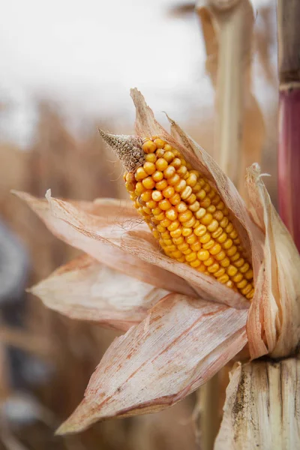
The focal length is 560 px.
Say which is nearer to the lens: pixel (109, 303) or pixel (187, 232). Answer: pixel (187, 232)
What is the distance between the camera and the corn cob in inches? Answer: 14.4
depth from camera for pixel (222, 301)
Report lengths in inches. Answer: 15.6
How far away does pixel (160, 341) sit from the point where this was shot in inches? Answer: 14.4
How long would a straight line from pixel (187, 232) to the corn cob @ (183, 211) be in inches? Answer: 0.6
